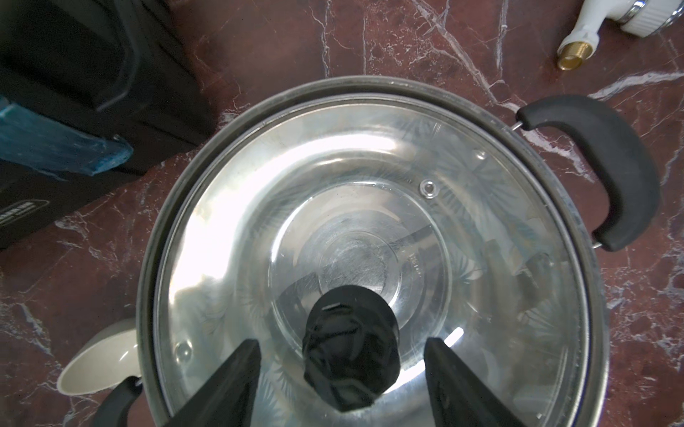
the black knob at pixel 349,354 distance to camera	9 centimetres
